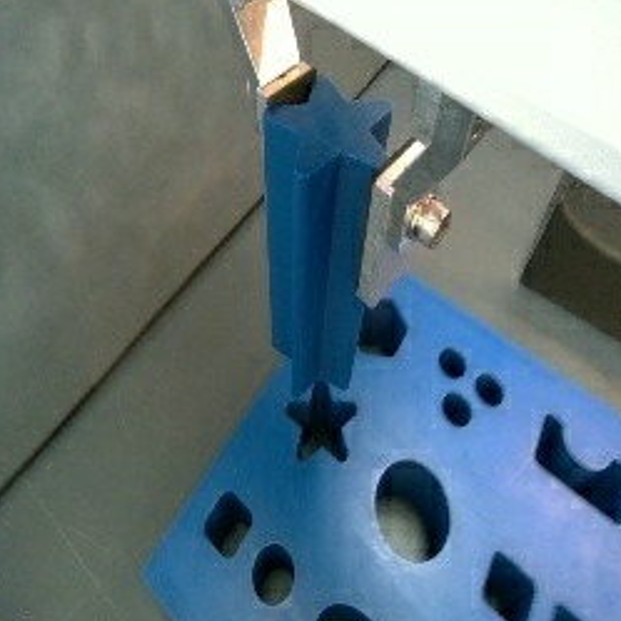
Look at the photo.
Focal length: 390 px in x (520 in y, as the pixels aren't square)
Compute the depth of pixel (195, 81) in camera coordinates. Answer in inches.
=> 14.4
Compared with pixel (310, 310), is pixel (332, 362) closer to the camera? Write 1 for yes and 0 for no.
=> 0
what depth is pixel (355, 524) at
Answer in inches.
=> 8.6
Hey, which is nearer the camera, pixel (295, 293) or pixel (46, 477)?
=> pixel (295, 293)
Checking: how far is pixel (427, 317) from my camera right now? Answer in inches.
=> 11.2
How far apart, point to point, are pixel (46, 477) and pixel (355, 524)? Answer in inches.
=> 8.9
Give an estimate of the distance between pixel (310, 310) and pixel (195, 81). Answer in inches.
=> 11.5
